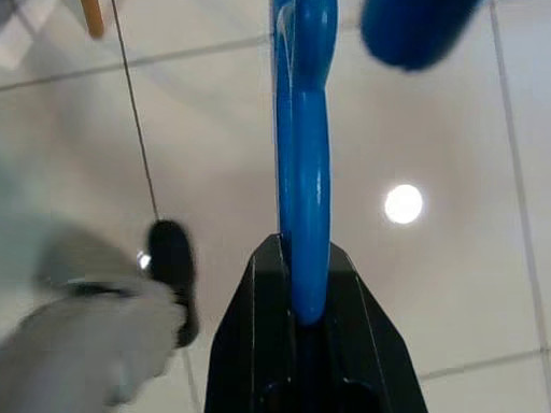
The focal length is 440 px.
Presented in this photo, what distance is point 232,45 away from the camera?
649mm

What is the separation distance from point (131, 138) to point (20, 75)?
0.19 meters

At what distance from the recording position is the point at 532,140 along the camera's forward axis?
0.72 m

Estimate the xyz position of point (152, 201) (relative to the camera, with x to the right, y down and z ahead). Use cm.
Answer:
(-19.0, -0.8, 65.5)

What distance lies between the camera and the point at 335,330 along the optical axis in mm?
71

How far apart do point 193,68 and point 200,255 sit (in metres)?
0.29

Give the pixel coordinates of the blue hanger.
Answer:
(302, 131)

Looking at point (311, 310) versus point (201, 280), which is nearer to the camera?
point (311, 310)

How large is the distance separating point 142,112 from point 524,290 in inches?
27.16

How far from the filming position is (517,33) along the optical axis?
2.301ft

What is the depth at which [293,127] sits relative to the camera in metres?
0.07

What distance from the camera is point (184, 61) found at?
2.110ft

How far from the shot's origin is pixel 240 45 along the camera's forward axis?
65.0 cm

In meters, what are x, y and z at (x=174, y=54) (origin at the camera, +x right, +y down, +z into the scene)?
(-0.154, -0.232, 0.640)

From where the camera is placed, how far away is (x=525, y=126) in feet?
2.36

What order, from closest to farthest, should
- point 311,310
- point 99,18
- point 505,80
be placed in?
point 311,310 < point 99,18 < point 505,80

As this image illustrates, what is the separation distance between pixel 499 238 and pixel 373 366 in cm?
75.3

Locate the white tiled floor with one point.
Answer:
[450,292]
